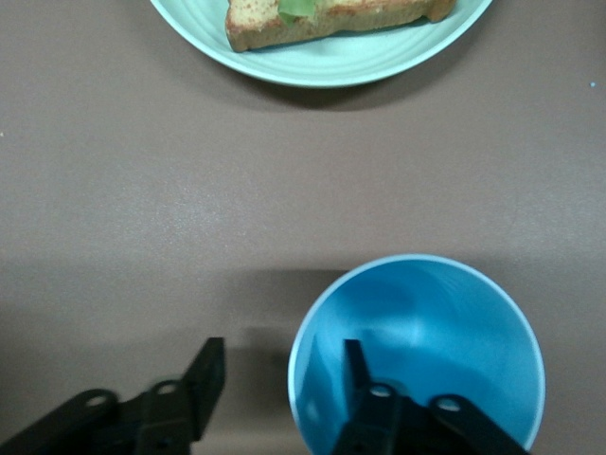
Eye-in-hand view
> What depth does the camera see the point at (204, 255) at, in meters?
0.195 meters.
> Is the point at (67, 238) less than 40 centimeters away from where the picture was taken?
yes
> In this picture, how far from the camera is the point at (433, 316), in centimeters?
17.1 centimeters, roughly.
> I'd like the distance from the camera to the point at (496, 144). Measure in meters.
I'd estimate 0.197 meters.
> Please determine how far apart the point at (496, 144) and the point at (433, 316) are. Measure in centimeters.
Approximately 10.0 centimeters.
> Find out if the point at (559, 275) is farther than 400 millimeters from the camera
no
